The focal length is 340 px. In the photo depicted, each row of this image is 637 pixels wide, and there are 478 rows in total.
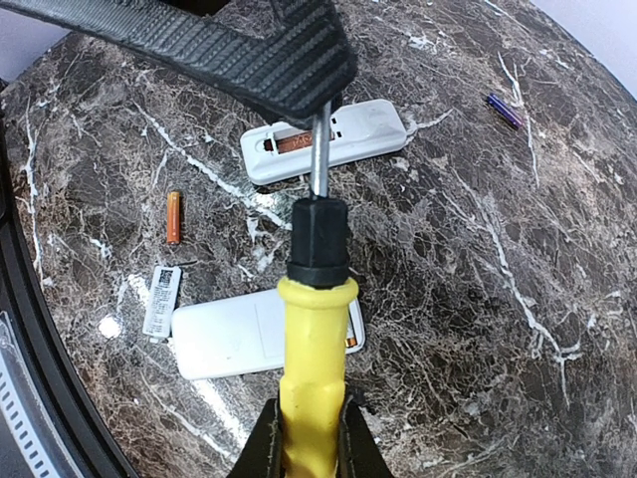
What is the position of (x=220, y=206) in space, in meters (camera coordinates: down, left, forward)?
(-0.027, 0.071, 0.267)

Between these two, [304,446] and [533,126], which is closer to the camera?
[304,446]

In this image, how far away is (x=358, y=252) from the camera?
0.824ft

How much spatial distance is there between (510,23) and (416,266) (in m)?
0.351

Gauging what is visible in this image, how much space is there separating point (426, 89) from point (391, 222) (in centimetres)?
14.3

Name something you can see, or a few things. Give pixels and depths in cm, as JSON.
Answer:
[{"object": "screwdriver", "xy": [317, 330], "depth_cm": 7.4}, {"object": "small printed white cover", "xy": [161, 297], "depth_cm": 24.4}, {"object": "loose battery", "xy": [174, 218], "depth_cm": 25.8}, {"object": "counter", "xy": [478, 300], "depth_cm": 23.6}]

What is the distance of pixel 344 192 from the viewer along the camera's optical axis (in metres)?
0.265

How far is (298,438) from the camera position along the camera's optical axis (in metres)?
0.078

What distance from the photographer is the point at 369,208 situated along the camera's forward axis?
0.853 ft

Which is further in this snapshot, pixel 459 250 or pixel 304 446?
pixel 459 250

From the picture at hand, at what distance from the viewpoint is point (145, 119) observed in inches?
11.73

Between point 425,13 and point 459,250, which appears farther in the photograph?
point 425,13

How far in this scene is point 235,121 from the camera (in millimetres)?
289

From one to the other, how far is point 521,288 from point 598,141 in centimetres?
21.1

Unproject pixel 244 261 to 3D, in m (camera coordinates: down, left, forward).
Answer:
(0.016, 0.049, 0.253)

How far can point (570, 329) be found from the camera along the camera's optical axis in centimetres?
22.3

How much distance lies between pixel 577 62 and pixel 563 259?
28.3 centimetres

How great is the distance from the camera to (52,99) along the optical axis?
1.063 feet
